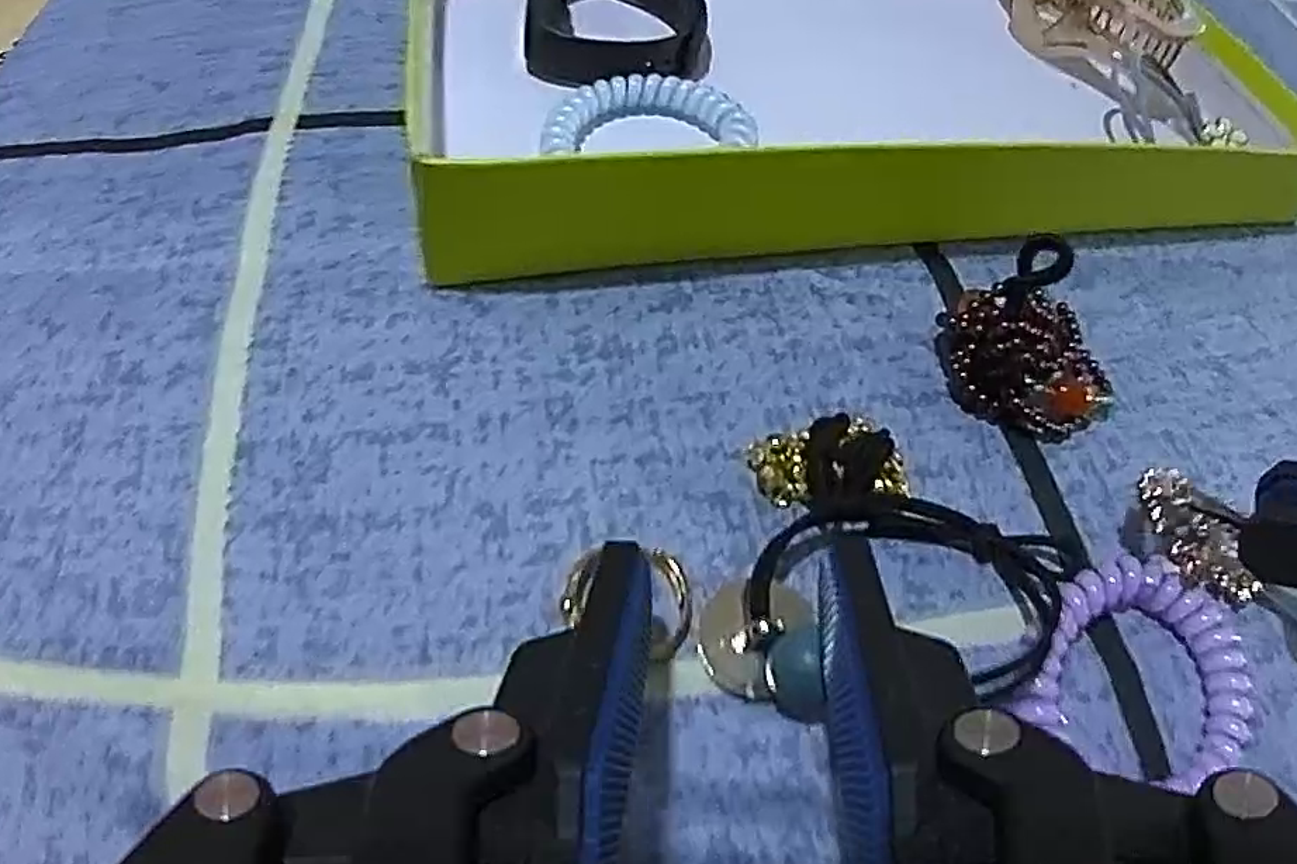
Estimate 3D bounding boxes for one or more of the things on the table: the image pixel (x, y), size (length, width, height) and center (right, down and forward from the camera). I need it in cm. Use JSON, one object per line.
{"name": "brown beaded hair tie", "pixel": [1010, 353], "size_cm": [6.5, 3.9, 1.8], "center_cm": [9.2, -2.4, 17.8]}

